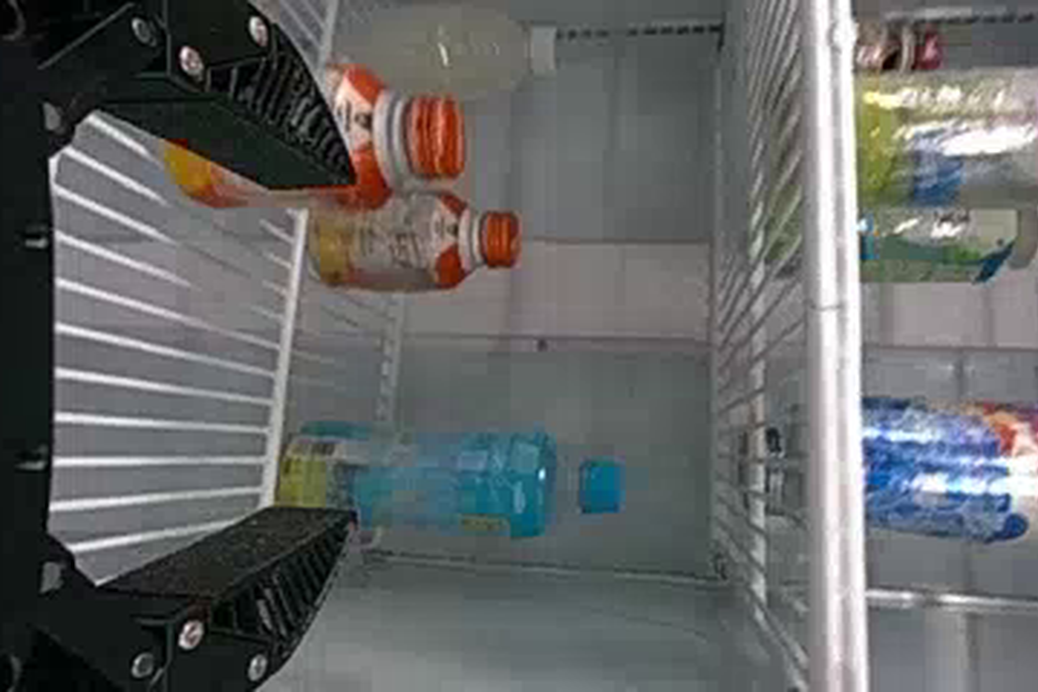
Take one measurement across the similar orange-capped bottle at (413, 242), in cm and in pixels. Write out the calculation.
Real size ≈ 13.3 cm
Edge pixels: (309, 242), (520, 242)
Size in pixels = 520 - 309 = 211 px
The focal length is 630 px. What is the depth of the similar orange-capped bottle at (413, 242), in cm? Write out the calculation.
Depth = focal length · real size / size in pixels = 630 · 13.3 / 211 = 39.7 cm
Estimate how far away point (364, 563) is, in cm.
48.4
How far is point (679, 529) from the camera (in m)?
0.504
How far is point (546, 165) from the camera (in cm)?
57.7
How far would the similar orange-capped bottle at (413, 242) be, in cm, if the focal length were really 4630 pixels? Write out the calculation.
Depth = focal length · real size / size in pixels = 4630 · 13.3 / 211 = 291.8 cm
